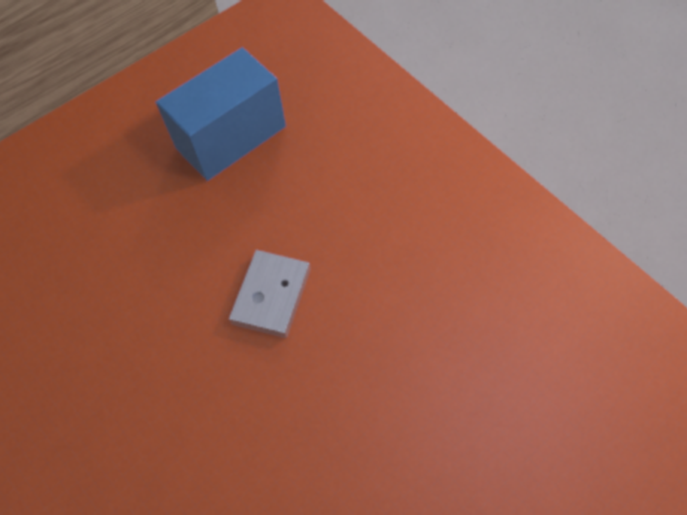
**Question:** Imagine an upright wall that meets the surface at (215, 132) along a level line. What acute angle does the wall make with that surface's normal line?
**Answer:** 90 deg.

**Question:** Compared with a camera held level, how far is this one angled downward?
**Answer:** 63 deg.

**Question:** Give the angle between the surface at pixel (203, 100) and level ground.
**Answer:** 0 deg.

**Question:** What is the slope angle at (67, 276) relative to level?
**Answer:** 0 deg.

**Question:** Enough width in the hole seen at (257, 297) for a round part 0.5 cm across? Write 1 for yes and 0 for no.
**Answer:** 1

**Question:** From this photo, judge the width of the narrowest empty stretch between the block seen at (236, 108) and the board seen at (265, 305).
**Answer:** 9.2 cm.

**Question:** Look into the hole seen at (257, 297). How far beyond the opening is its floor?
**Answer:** 0.5 cm.

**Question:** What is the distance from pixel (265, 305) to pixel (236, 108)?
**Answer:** 16.9 cm.

